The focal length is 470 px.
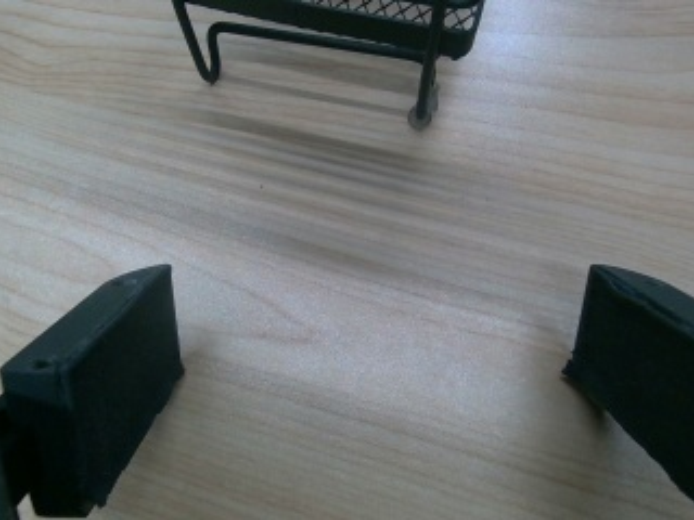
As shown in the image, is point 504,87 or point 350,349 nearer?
point 350,349

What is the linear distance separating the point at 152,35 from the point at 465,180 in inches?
4.30

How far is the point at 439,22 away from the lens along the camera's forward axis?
0.321 feet

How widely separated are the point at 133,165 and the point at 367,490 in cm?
9.9

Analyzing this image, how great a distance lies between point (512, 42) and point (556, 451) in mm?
121

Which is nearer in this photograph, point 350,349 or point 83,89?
point 350,349

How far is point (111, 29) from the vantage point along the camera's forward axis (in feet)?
0.492

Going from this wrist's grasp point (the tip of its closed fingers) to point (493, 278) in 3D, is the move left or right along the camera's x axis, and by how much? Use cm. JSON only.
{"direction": "right", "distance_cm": 2.7}

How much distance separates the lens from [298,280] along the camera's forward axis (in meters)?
0.109

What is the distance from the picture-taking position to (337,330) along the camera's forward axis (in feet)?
0.339

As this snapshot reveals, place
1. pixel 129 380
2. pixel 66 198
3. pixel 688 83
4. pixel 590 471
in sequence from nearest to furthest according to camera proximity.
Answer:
pixel 129 380 < pixel 590 471 < pixel 66 198 < pixel 688 83

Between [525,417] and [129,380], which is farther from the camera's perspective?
[525,417]

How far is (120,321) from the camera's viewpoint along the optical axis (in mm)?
68

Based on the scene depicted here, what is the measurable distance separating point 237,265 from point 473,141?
7.1 centimetres

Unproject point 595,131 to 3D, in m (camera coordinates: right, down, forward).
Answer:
(0.069, -0.036, 0.132)

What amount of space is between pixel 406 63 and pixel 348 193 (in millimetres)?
52

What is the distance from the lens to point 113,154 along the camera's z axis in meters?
0.126

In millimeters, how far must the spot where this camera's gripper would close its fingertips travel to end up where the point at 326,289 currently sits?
12

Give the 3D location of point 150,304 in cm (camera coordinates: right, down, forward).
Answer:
(-3.2, 0.7, 7.7)

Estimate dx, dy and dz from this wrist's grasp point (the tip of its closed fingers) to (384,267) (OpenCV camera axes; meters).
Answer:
(0.003, -0.005, -0.002)

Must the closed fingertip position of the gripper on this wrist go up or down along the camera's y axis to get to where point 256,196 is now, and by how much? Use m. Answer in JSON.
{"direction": "up", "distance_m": 0.023}

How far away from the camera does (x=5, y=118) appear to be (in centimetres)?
13.2

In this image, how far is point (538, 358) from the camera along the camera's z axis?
101 millimetres

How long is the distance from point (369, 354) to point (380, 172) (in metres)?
0.049

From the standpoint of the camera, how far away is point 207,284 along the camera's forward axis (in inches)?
4.26

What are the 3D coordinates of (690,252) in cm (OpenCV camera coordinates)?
(8.2, -0.2, 11.3)

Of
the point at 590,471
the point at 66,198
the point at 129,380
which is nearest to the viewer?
the point at 129,380
